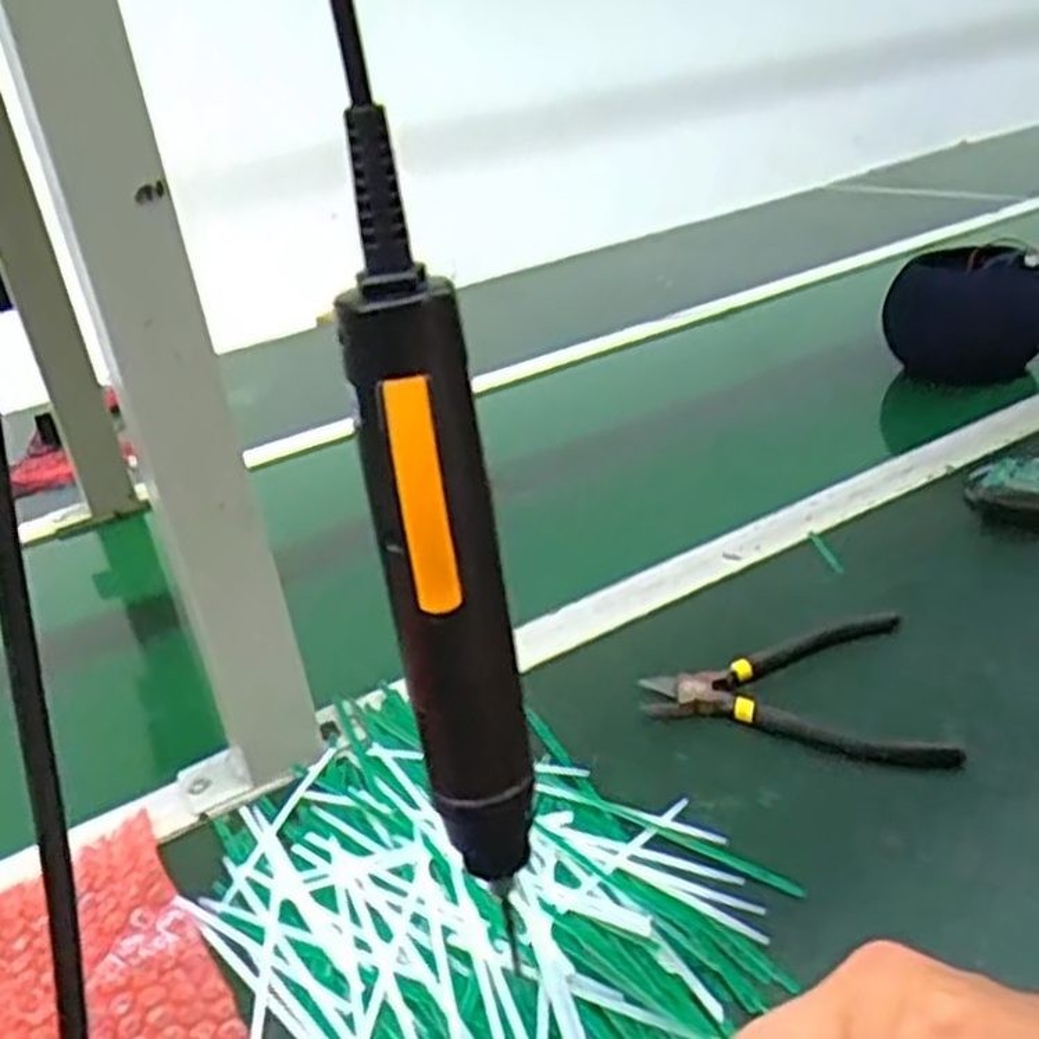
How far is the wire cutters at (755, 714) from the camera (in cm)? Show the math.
Edge pixels: (642, 708), (965, 755)
True size across the line of sight: about 16.5 cm
Size in the image = sqrt((965 - 642)^2 + (755 - 708)^2) = 326 px
Focal length: about 1020 px
Distance = focal length * true size / size in the image = 1020 * 16.5 / 326 = 51.6 cm
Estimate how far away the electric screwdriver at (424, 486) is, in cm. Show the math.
Edge pixels: (369, 103), (516, 973)
True size across the line of sight: about 23.9 cm
Size in the image = sqrt((516 - 369)^2 + (973 - 103)^2) = 882 px
Distance = focal length * true size / size in the image = 1020 * 23.9 / 882 = 27.6 cm
